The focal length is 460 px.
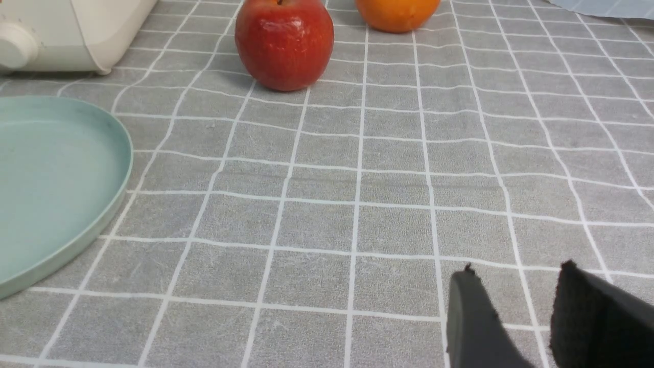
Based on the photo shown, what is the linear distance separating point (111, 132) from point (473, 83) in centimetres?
30.8

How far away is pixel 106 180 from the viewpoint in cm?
30.9

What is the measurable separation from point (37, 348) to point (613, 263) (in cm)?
31.4

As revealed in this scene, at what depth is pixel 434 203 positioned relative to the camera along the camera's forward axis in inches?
12.11

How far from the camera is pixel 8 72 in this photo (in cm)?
40.9

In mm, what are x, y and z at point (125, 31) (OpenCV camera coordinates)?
(-184, -140, 406)

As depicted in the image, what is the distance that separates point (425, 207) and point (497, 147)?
92 mm

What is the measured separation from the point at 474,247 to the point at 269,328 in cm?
13.1

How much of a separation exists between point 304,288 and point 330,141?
0.136 metres

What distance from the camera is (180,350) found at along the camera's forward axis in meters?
0.228

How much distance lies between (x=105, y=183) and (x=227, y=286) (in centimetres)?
12.0

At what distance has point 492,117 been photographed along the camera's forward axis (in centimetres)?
38.5

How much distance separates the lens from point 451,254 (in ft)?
0.904

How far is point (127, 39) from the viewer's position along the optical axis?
0.414 meters

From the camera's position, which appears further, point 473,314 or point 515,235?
point 515,235

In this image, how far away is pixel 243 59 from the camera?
38.5cm

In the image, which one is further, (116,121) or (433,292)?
(116,121)

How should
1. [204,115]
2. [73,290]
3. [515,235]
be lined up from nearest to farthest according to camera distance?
[73,290] < [515,235] < [204,115]

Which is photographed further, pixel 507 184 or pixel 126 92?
pixel 126 92

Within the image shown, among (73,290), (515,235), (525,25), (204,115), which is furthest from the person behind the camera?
(525,25)

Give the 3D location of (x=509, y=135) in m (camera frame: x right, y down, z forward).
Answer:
(0.136, -0.045, 0.367)

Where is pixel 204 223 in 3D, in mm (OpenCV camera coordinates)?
(-82, 20, 289)

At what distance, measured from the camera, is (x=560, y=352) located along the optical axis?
0.108 m
